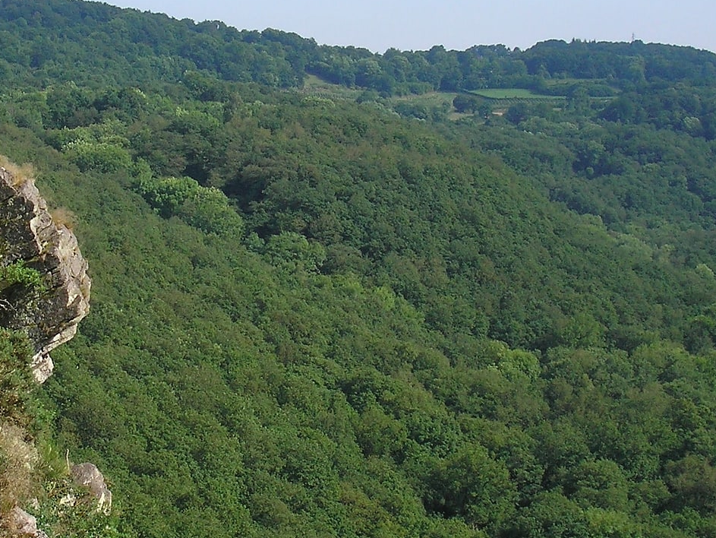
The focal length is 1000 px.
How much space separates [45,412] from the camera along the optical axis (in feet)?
54.7

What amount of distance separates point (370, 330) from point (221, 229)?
50.2 ft

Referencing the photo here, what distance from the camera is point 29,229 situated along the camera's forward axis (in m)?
13.4

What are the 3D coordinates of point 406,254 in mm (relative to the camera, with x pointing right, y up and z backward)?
(3360, 1013, -73502)

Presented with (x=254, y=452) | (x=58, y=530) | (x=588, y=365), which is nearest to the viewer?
(x=58, y=530)

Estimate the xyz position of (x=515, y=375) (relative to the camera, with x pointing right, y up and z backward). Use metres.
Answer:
(8.99, -6.22, -60.06)

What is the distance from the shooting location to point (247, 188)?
78.4 metres

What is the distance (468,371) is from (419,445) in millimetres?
10498

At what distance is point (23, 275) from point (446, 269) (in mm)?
61535

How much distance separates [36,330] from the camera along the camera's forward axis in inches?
537

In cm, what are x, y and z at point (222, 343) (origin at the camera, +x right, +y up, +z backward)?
(-661, -364, -4836)

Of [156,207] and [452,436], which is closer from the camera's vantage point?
[452,436]

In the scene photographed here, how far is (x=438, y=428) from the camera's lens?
162ft

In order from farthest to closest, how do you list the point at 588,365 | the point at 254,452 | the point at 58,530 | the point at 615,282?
the point at 615,282
the point at 588,365
the point at 254,452
the point at 58,530

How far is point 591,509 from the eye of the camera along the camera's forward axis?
44677 millimetres

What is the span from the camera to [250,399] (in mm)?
44152

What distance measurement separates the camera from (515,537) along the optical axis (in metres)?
43.5

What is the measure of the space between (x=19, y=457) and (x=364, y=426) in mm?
37626

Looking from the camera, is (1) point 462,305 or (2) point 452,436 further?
(1) point 462,305

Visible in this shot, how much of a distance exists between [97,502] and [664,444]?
4177cm

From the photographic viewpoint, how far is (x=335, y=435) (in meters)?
45.7

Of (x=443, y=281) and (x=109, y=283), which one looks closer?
(x=109, y=283)

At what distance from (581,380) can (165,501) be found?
1295 inches
